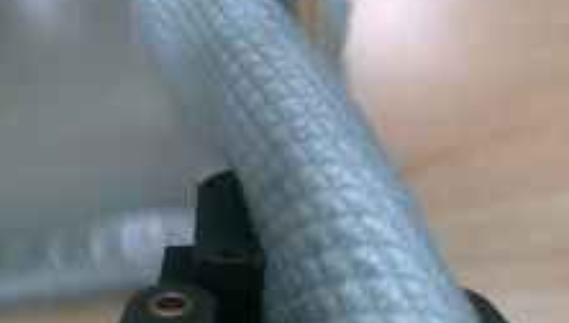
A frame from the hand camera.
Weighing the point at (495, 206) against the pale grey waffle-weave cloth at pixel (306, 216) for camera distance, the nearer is the pale grey waffle-weave cloth at pixel (306, 216).
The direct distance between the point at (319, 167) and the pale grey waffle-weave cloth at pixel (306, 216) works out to 0.007 metres.
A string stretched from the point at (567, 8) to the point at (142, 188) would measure 0.175 metres.
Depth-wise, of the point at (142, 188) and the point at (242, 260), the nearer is the point at (242, 260).
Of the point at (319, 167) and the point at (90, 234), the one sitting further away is the point at (90, 234).
